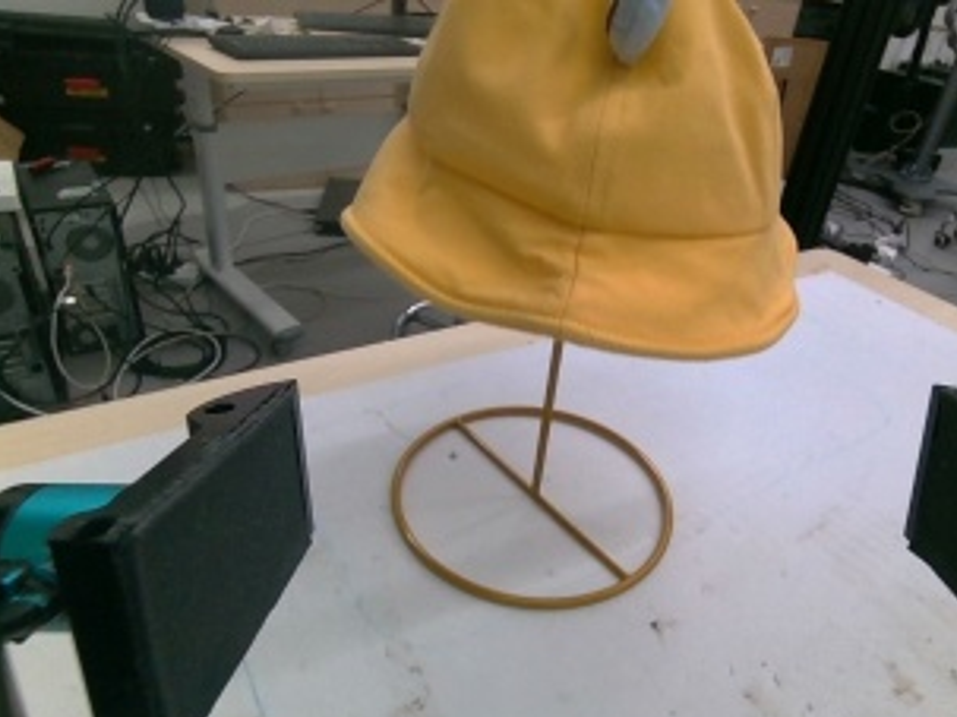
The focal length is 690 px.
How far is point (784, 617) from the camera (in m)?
0.34
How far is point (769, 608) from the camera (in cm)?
34.7
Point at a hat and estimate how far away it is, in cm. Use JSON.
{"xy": [566, 206], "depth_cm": 21.5}
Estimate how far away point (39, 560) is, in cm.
6.3
